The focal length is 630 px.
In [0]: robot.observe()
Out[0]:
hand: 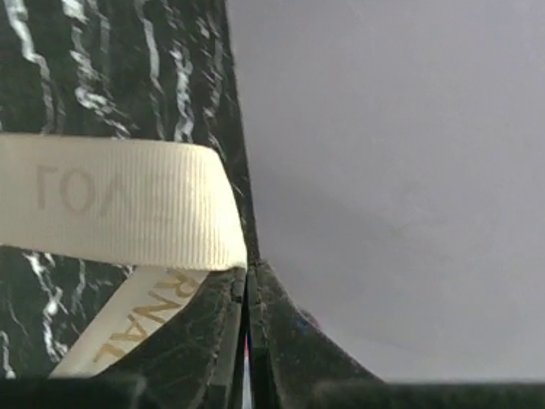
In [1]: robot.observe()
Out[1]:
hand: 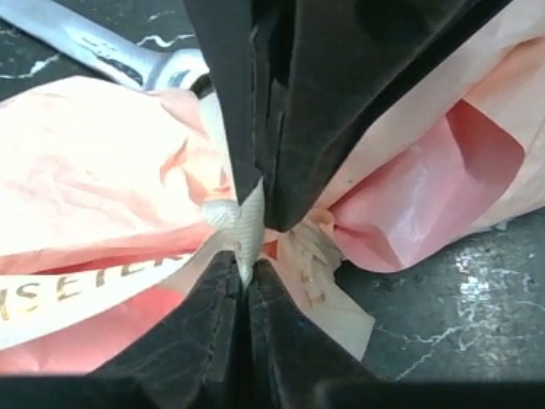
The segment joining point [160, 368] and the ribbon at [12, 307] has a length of 95 millimeters.
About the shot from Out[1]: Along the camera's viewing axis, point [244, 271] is 127 millimeters out.
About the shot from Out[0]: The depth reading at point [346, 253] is 750 millimeters.
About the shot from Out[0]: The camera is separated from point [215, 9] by 646 millimeters.
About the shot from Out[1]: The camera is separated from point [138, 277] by 159 millimeters.
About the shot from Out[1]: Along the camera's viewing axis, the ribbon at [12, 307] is 159 millimeters out.
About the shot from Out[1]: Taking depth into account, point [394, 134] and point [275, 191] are 70 millimeters apart.
